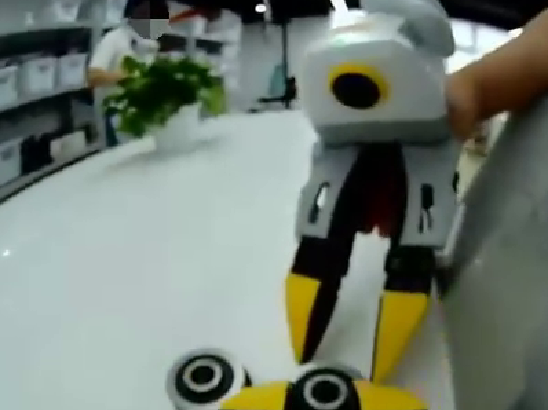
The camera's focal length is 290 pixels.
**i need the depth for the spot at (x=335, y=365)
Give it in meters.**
0.127m

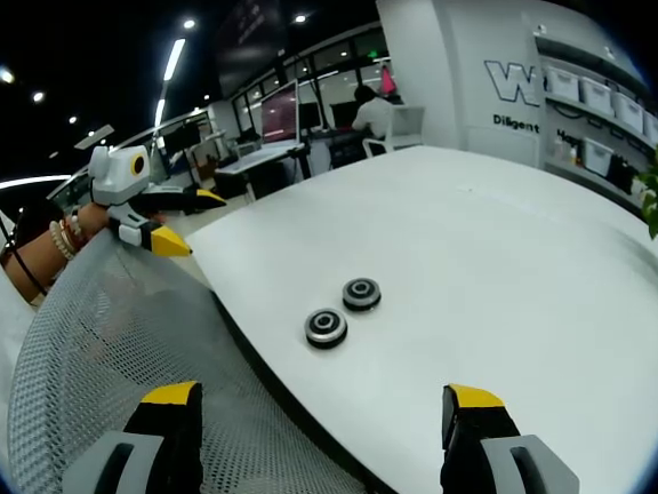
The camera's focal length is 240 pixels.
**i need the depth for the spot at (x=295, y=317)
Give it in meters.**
0.272m

